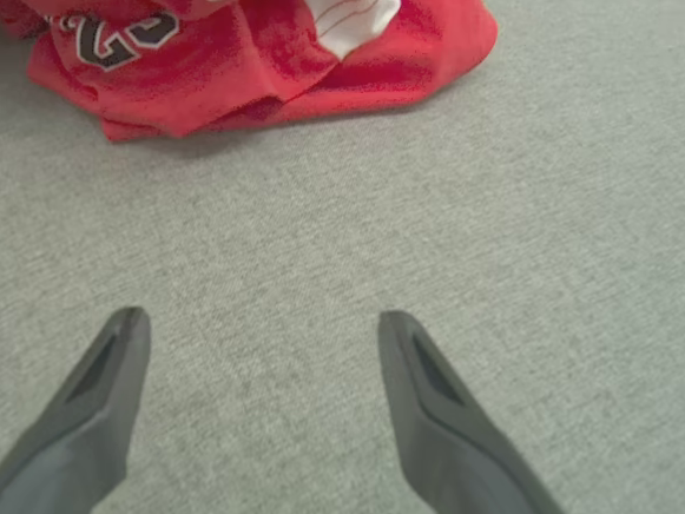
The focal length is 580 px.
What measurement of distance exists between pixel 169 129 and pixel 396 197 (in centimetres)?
7.6

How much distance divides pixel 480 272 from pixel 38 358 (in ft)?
0.412

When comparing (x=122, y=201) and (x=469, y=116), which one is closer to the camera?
(x=122, y=201)

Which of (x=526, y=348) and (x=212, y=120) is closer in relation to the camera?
(x=526, y=348)

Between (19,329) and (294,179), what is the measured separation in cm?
9.4

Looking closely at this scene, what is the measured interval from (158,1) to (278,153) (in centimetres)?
5.9

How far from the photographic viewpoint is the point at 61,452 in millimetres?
70

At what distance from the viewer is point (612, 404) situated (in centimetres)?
15.9

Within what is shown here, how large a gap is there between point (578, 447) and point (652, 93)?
17.0 cm

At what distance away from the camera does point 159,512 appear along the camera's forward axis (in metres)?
0.124

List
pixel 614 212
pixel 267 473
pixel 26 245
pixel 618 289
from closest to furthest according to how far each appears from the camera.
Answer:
pixel 267 473
pixel 26 245
pixel 618 289
pixel 614 212

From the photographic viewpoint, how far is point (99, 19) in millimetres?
176

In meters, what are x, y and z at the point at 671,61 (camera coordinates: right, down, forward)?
(0.142, -0.085, 0.281)

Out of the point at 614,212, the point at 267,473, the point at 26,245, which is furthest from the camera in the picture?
the point at 614,212

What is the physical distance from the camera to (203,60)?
0.182 m

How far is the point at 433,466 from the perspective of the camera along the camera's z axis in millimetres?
84

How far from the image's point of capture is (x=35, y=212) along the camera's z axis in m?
0.169

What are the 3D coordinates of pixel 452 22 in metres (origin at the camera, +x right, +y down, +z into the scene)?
(0.038, -0.083, 0.216)

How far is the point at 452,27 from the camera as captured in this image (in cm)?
21.7

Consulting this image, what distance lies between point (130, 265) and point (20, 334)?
0.116 feet

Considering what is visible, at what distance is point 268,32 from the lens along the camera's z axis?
0.187 m

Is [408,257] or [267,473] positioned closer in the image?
[267,473]

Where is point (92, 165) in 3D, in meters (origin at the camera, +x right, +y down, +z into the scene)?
(-0.082, -0.030, 0.181)
